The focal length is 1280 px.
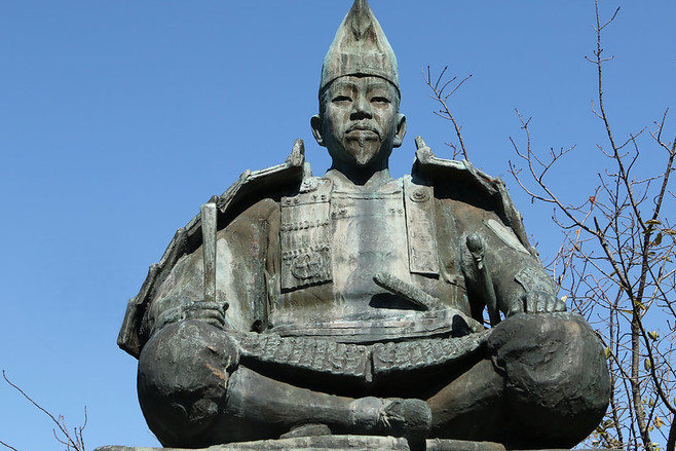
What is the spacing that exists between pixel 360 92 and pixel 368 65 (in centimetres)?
17

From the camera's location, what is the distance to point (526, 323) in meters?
6.09

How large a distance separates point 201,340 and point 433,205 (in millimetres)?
1820

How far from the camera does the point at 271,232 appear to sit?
7.38 metres

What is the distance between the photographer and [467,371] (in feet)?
20.7

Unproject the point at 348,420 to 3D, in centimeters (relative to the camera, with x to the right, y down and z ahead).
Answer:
(5, 94, 615)

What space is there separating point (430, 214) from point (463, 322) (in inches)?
31.5

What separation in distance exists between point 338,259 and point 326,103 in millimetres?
1017

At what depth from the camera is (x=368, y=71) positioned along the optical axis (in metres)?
7.52

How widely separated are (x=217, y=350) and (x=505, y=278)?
5.60 feet

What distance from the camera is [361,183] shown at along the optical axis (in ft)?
24.9

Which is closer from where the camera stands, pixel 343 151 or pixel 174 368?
pixel 174 368

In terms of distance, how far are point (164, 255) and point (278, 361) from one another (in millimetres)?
1231

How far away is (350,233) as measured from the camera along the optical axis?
7235 mm

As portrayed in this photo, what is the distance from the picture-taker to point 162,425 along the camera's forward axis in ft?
20.5

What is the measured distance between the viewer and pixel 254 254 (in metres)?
7.34

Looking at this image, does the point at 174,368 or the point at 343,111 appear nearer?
the point at 174,368

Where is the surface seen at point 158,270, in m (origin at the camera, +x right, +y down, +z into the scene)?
(-1.00, 0.25, 7.13)

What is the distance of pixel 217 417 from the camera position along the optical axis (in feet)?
20.3

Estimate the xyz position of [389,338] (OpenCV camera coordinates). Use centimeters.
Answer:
(27, 59, 671)

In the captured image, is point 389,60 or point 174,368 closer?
point 174,368
